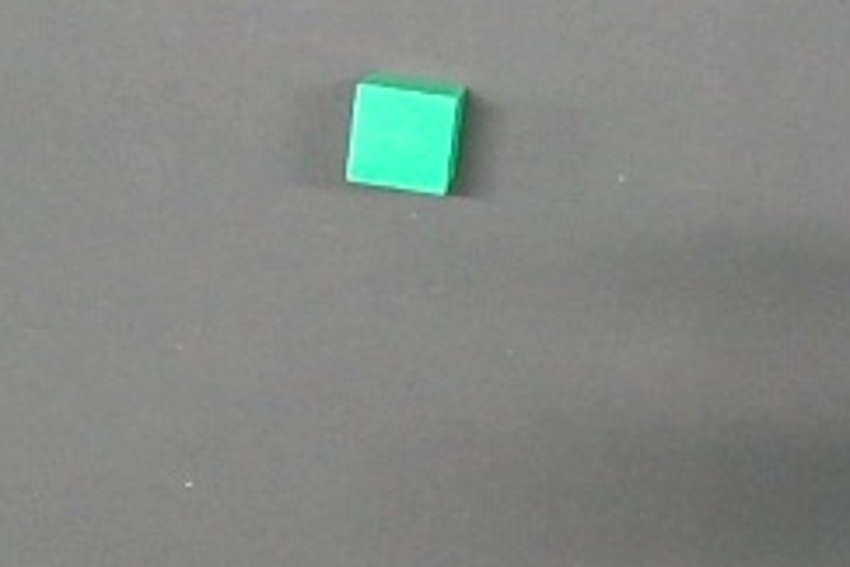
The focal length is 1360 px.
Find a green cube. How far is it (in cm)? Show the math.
Pixel: (407, 124)
Opposite edges: (350, 125), (461, 143)
Size in the image = sqrt((461 - 350)**2 + (143 - 125)**2) = 112 px
Real size ~ 4.1 cm
Distance from the camera = focal length * real size / size in the image = 1360 * 4.1 / 112 = 49.8 cm
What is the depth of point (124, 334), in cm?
52.9
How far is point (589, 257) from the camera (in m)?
0.518
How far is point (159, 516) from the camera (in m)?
0.545
